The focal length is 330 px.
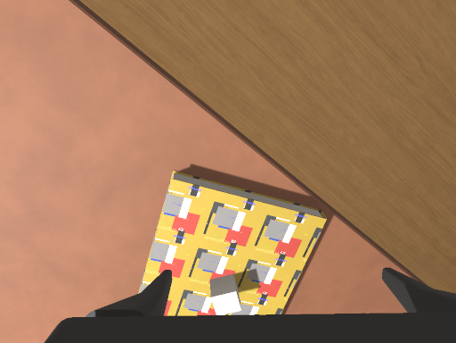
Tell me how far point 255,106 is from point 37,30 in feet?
3.09

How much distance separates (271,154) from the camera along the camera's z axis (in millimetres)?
1248

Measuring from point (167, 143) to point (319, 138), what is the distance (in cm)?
100.9

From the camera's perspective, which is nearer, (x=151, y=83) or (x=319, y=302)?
(x=151, y=83)

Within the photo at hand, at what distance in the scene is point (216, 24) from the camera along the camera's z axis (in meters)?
1.06

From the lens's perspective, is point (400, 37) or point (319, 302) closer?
point (319, 302)

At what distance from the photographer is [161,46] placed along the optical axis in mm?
1075

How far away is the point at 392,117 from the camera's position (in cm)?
123.3

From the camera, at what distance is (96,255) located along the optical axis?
0.36m

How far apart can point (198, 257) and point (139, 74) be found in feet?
0.63

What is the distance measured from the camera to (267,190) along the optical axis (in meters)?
0.35

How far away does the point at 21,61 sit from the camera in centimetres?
28.3

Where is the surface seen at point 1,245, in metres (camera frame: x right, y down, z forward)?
(-0.240, 0.078, 0.348)

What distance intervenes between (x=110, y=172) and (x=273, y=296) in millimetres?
225

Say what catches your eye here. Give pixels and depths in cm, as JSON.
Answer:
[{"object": "book", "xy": [229, 245], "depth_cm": 34.6}, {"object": "block", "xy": [225, 295], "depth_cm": 33.7}]

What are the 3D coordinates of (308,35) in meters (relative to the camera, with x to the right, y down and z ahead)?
(0.269, -0.454, 1.100)

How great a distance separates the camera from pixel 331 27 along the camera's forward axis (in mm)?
1097
